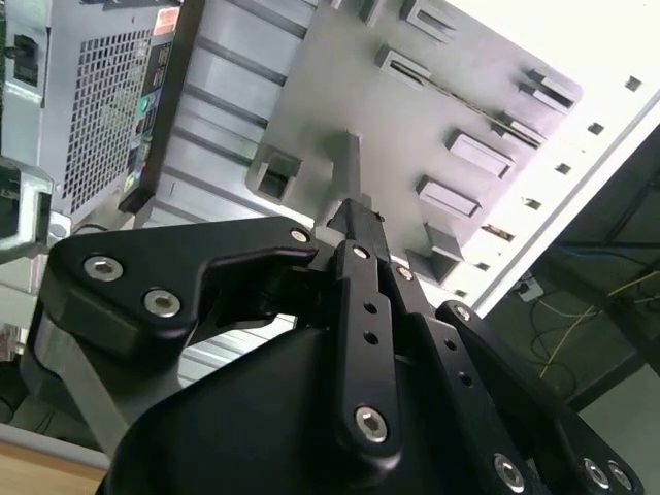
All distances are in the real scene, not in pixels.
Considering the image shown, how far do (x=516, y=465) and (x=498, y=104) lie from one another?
0.318 meters

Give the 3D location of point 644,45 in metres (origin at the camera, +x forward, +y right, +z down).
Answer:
(0.309, 0.241, -0.152)

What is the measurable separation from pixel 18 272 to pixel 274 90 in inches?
8.76

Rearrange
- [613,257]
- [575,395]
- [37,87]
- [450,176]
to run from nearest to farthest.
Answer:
[37,87] < [450,176] < [613,257] < [575,395]

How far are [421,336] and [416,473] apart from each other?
0.035 meters

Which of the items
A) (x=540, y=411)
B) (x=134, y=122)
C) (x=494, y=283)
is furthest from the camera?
(x=494, y=283)

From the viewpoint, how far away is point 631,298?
141.3 cm

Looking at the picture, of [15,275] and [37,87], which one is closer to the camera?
[37,87]

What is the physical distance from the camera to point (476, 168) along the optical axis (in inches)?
14.05

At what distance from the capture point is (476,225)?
1.274ft

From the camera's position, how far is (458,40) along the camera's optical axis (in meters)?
0.305

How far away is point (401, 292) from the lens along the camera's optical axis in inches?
4.63

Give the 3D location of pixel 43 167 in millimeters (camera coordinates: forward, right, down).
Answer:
(202, -143, -38)

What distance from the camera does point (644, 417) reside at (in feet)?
5.019

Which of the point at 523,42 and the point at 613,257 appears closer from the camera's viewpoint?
the point at 523,42

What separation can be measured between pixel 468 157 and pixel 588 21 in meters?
0.127

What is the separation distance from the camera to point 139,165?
346 mm

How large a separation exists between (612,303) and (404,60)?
1504 millimetres

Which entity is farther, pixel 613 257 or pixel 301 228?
pixel 613 257

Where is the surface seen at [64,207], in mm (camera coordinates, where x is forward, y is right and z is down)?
(244, -159, -22)

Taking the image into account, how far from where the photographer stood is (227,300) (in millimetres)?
105

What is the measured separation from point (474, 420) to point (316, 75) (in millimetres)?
302

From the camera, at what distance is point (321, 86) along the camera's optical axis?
328 mm
